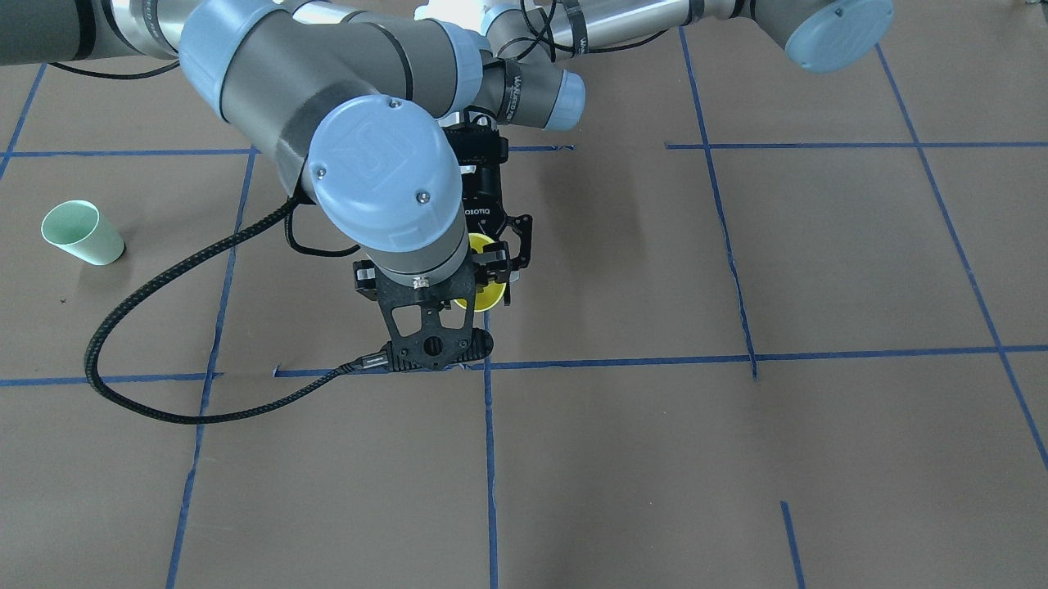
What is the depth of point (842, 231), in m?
0.96
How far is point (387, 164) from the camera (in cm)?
29.1
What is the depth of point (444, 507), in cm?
75.3
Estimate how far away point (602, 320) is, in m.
0.88
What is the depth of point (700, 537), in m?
0.75
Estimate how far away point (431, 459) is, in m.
0.78
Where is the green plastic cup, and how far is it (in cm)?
(77, 227), 85.5 cm
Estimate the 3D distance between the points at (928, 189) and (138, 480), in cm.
133.0
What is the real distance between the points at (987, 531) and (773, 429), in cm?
30.9
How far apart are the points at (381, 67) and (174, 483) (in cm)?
66.2
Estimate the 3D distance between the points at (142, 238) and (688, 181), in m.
0.90
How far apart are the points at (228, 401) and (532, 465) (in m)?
0.44
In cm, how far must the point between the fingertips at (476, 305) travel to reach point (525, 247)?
8.7
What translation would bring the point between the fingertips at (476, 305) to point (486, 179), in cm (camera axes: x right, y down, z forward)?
1.2, -14.4, -0.6
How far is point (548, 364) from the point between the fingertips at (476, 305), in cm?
22.9
